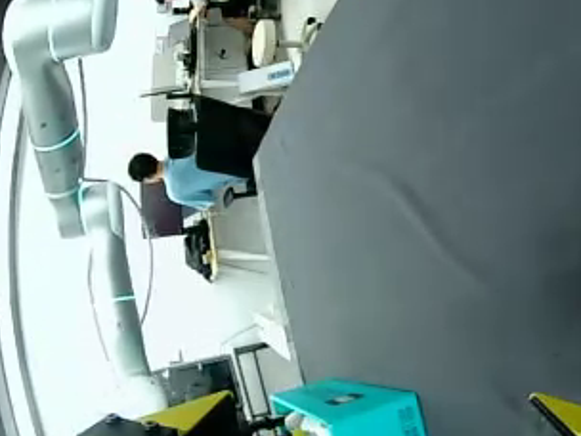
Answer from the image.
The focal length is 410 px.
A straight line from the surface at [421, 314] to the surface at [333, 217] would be 28.0 cm long.
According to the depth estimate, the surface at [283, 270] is 106.1 cm from the camera.
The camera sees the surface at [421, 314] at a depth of 49.0 cm.
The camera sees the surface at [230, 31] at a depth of 347.7 cm.
